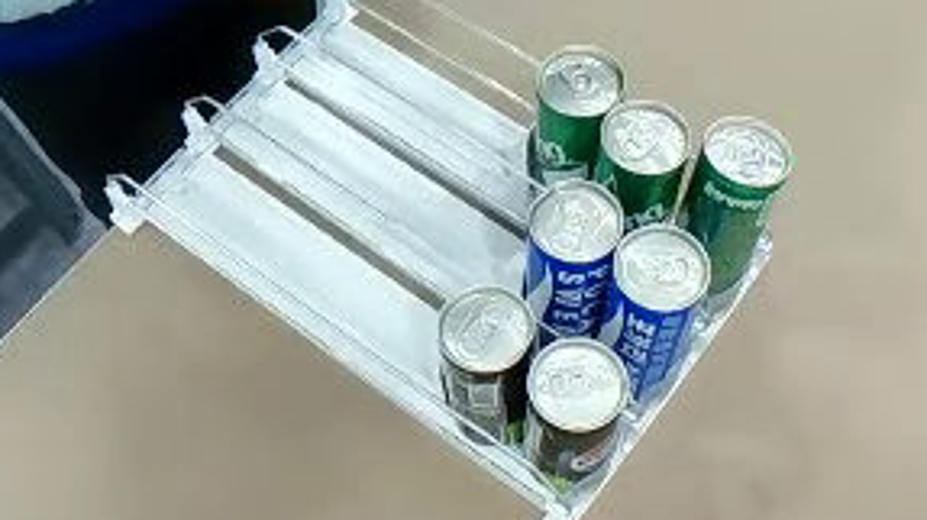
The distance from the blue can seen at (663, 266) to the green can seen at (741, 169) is 75 mm.
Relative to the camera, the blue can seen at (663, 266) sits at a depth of 601 mm.
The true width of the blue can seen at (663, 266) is 44 mm.
